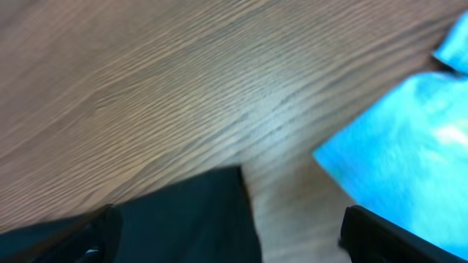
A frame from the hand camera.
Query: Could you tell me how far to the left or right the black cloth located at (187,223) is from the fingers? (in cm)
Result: Left: 4.4 centimeters.
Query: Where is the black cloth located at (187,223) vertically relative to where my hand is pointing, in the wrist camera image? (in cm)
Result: Down: 10.9 centimeters.
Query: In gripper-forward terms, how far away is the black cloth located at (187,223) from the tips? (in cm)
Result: Around 10.2 centimeters.
